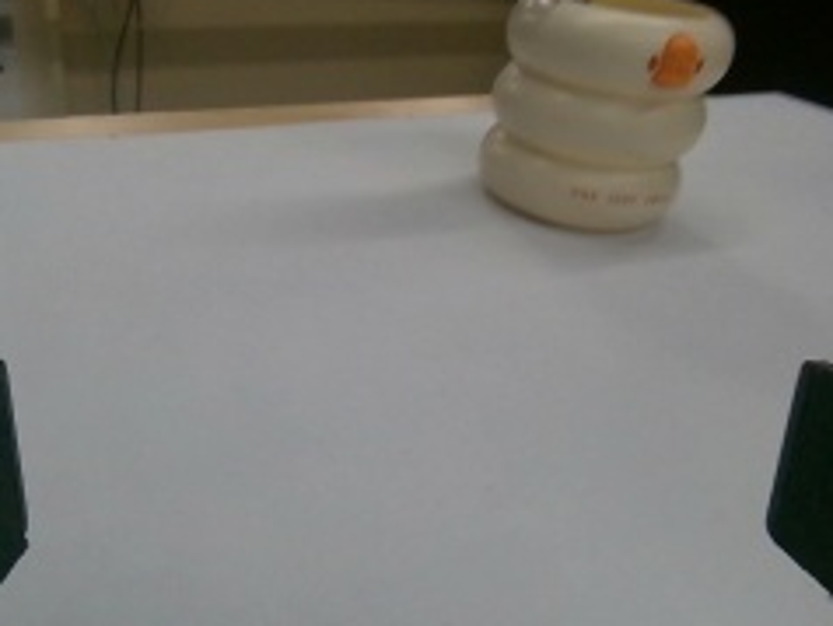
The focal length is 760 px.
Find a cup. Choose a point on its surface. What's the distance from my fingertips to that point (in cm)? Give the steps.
Where the fingertips would meet: at (379, 424), depth ≈ 11.4 cm
Cup: at (621, 54), depth ≈ 32.6 cm
Ahead = object depth - fingertip depth = 32.6 - 11.4 = 21.2 cm
Right of the fingertips ≈ 12.2 cm
Down from the fingertips ≈ -14.6 cm
Straight-line distance = √(ahead² + right² + down²) = √(21.2² + 12.2² + (-14.6)²) = 28.5 cm
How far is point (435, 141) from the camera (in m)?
0.476
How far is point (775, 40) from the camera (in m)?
1.317
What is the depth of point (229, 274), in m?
0.311
